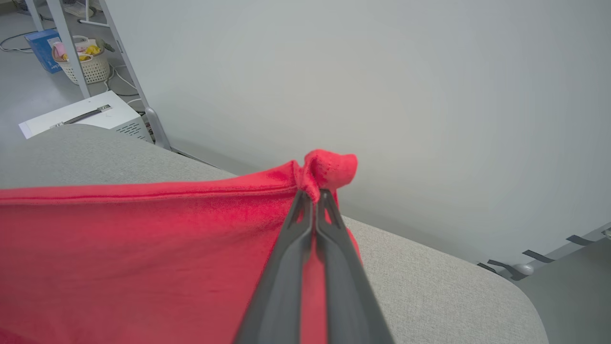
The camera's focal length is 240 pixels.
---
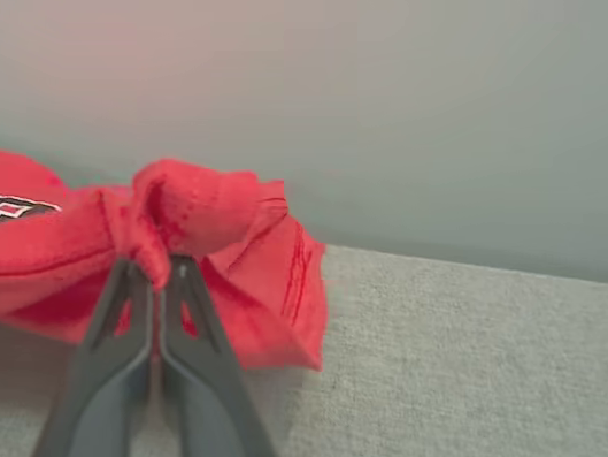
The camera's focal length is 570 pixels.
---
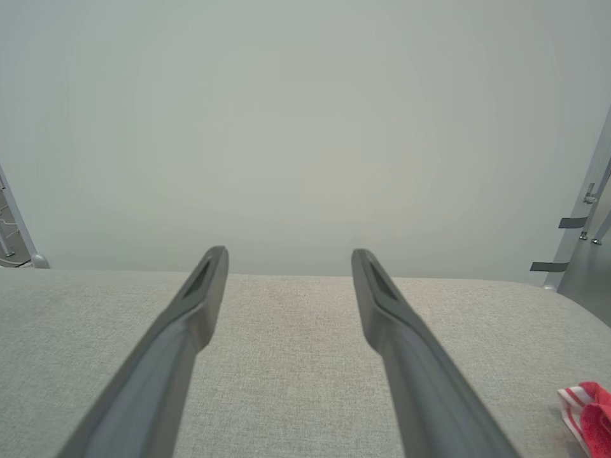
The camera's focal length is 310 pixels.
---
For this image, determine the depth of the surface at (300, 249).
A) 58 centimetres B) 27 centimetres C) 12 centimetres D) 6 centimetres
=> A) 58 centimetres
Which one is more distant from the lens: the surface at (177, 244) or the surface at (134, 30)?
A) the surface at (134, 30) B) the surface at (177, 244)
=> B) the surface at (177, 244)
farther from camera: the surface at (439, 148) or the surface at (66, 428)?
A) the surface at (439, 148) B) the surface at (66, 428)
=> A) the surface at (439, 148)
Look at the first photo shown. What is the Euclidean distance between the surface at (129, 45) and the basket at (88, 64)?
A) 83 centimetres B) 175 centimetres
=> A) 83 centimetres
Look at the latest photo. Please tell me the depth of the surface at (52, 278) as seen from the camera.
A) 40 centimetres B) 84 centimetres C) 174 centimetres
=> A) 40 centimetres
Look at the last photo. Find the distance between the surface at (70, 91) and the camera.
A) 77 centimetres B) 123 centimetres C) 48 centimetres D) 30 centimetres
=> C) 48 centimetres
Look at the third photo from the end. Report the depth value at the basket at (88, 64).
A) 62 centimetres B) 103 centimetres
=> B) 103 centimetres
